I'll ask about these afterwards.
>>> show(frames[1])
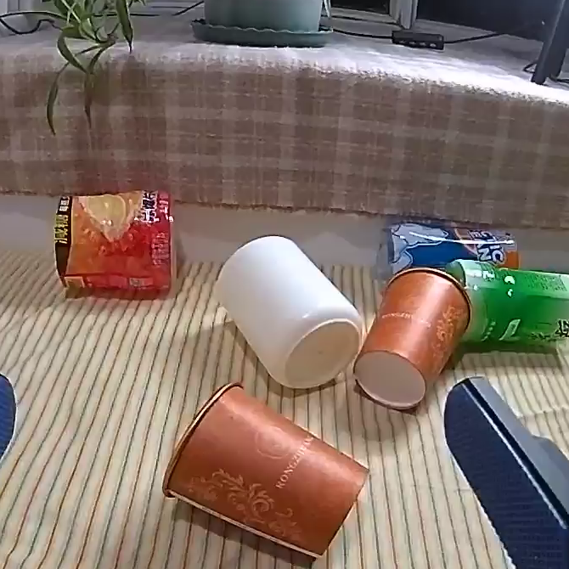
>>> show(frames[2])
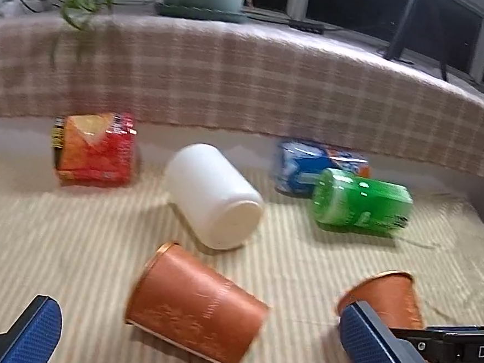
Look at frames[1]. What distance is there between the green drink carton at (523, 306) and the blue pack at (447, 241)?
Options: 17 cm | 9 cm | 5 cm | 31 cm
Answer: 9 cm
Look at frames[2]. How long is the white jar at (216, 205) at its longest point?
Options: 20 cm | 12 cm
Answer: 12 cm
